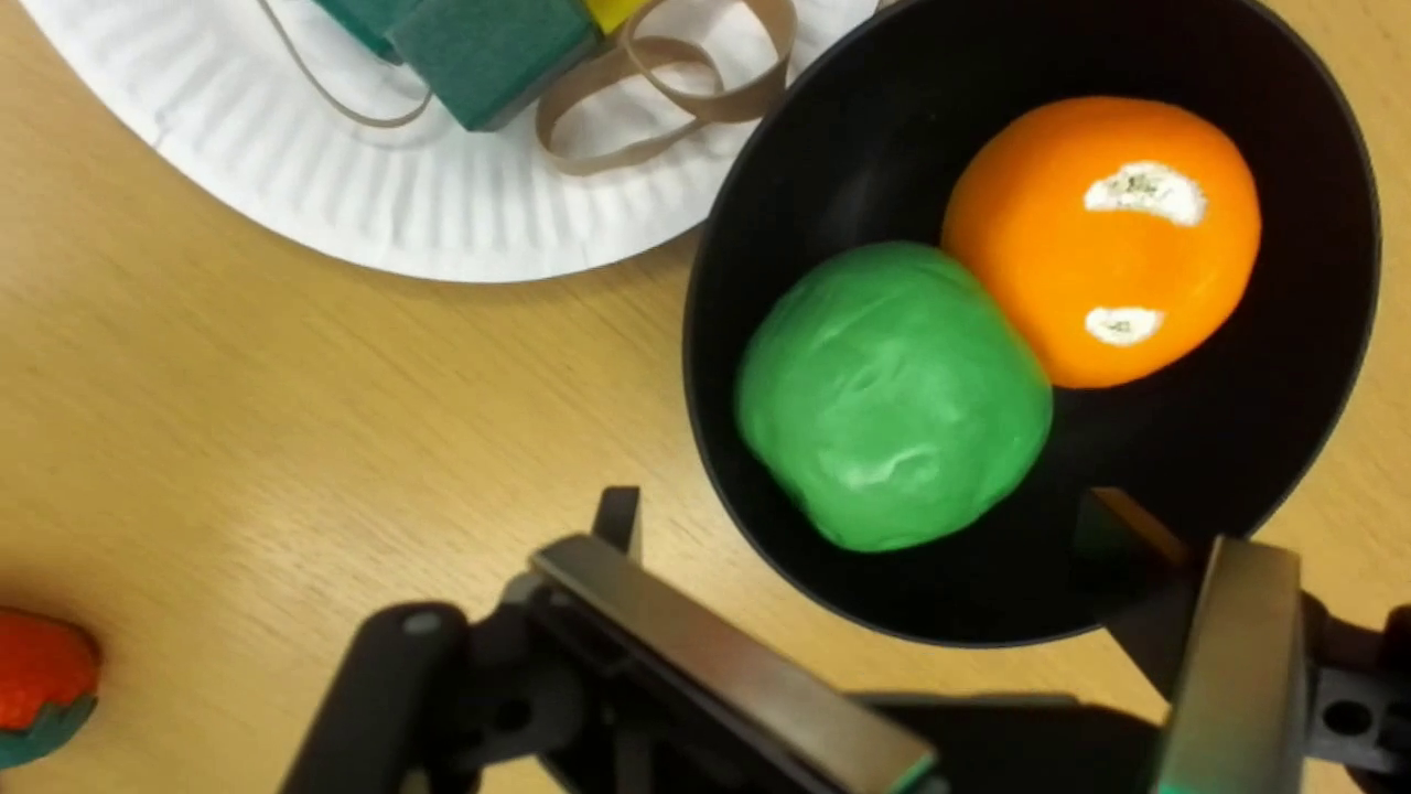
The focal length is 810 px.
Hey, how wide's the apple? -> 7 cm wide.
